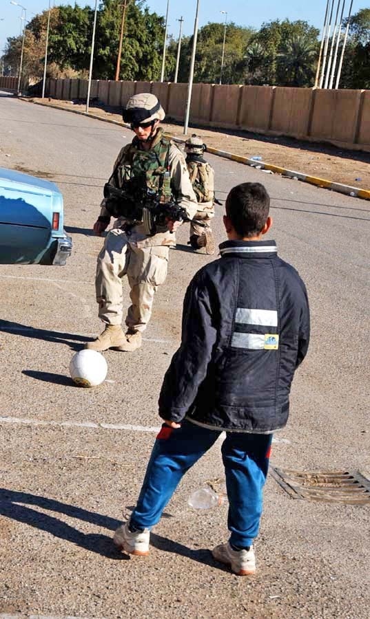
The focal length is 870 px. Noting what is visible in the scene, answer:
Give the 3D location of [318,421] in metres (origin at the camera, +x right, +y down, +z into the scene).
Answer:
(0.86, 0.72, 5.61)

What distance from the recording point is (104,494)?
4141mm

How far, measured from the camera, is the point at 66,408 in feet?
17.4

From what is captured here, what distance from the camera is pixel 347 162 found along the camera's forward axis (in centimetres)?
2814

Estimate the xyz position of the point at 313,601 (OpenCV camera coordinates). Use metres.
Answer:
(0.50, 1.14, 3.39)

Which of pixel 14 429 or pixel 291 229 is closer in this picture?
pixel 14 429

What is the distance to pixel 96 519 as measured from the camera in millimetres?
3877

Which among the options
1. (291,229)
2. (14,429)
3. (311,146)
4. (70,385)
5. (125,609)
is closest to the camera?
(125,609)

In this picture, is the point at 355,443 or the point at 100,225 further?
the point at 100,225

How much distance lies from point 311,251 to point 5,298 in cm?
544

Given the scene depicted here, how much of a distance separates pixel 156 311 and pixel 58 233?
1.55m

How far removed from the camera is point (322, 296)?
31.0ft

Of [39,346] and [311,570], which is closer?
[311,570]

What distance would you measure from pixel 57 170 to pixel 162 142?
13272mm

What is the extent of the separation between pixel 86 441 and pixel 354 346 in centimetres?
347

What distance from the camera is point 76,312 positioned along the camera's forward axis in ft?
25.3

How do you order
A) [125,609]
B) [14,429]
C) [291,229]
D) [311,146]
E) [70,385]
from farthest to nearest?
1. [311,146]
2. [291,229]
3. [70,385]
4. [14,429]
5. [125,609]

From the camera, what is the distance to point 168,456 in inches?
135

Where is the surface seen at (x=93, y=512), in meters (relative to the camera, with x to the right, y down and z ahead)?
(-0.42, 0.92, 3.94)

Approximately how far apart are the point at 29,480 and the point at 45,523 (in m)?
0.45

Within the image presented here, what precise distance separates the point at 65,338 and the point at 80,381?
1.24m

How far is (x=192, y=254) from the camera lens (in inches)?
442

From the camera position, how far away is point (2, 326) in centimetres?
707
